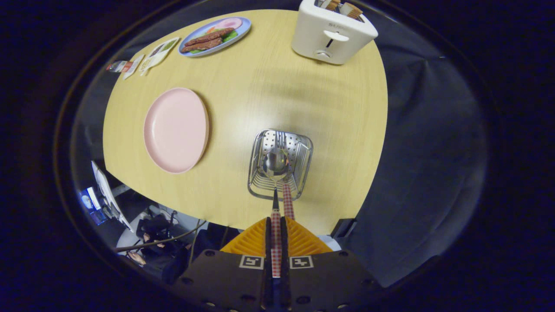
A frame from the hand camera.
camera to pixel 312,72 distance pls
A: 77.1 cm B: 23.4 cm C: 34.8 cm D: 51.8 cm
B

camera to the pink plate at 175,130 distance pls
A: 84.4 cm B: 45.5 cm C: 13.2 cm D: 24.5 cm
D

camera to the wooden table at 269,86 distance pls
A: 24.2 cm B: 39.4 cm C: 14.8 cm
A

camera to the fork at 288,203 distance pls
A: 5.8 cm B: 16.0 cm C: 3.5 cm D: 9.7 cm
B

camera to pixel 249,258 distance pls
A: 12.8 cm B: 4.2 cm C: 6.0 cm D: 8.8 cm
C

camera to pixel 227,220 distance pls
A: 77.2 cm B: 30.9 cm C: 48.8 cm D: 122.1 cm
B

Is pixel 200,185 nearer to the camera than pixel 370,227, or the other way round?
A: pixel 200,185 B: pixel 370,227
A

